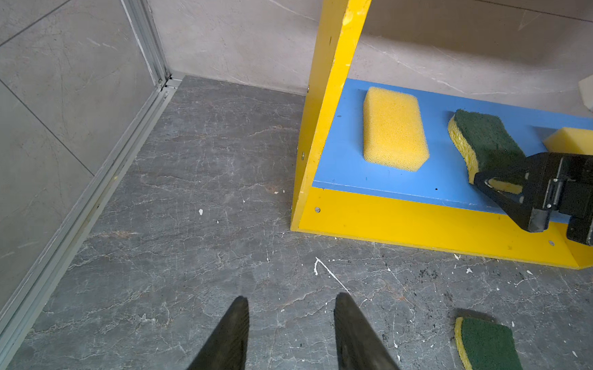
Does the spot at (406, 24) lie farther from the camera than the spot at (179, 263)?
yes
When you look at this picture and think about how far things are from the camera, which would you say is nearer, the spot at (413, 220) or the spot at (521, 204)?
The spot at (521, 204) is closer to the camera.
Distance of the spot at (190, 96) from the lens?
Looks like 51.4 cm.
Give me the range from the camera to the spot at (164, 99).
The camera is 52.7 cm from the spot at (164, 99).
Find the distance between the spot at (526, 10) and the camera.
Close to 41.9 cm.
